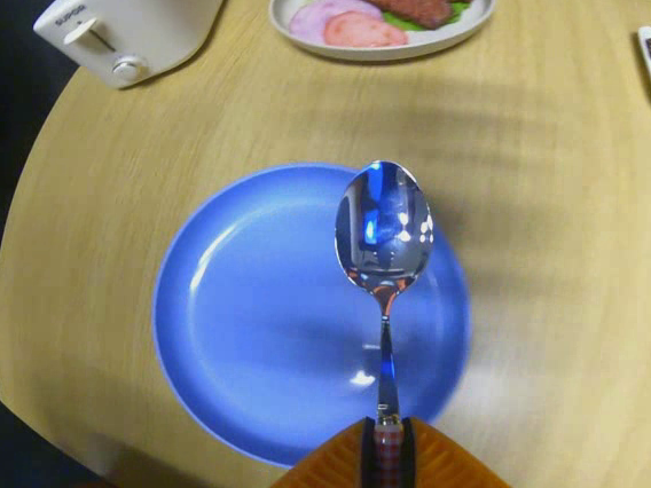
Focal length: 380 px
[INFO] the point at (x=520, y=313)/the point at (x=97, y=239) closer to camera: point at (x=520, y=313)
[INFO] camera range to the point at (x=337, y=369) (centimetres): 22.2
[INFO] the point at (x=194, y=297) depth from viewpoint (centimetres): 25.4
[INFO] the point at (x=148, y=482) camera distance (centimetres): 25.0
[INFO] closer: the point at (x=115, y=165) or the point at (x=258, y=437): point at (x=258, y=437)
